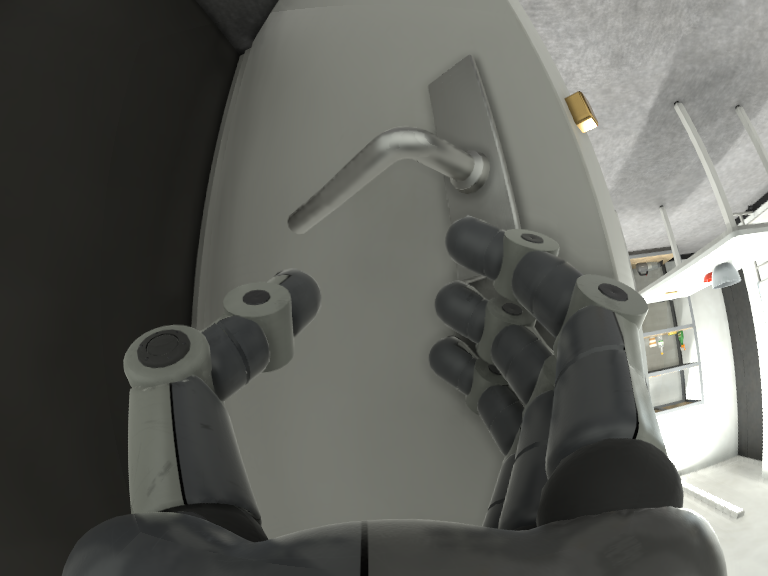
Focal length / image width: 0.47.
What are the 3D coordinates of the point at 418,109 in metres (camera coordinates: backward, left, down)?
(-0.242, -0.025, -0.131)

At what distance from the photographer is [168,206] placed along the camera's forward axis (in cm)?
74.6

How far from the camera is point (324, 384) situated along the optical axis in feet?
0.958

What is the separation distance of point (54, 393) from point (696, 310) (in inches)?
206.21

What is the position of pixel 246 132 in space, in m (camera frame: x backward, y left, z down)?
(-0.683, 0.293, -0.332)

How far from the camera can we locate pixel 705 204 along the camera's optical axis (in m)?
2.192

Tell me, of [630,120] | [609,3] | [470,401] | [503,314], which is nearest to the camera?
[503,314]

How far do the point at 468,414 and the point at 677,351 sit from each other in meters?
4.650

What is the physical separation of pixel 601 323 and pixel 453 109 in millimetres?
180

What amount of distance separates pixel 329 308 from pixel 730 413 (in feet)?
17.146

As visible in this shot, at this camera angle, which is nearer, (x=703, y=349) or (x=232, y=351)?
(x=232, y=351)

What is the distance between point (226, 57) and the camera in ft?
3.196

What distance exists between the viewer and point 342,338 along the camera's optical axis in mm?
279

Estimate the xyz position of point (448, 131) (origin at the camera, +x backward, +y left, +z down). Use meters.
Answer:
(-0.208, -0.040, -0.097)

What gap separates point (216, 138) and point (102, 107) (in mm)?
421

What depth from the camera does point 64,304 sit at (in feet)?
1.504

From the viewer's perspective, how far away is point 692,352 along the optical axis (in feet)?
10.398

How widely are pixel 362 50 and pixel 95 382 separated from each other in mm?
686

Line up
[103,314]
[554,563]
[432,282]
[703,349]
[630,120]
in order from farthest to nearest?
[703,349], [630,120], [103,314], [432,282], [554,563]

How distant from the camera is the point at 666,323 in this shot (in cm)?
336.2

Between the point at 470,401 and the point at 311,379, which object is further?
the point at 311,379

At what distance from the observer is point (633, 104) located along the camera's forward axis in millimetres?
1290
